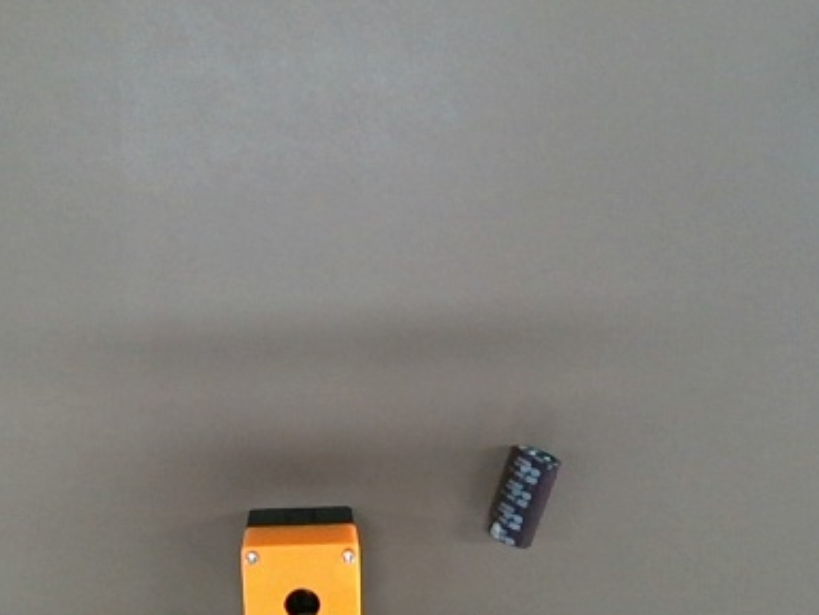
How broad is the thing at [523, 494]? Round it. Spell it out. three centimetres
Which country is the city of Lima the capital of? Peru
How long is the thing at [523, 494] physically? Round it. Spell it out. seven centimetres
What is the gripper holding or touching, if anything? Nothing that can be seen
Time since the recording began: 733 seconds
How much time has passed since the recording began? 733 seconds have passed since the recording began.
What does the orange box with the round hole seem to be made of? Plastic
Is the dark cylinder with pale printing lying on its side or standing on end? Lying on its side
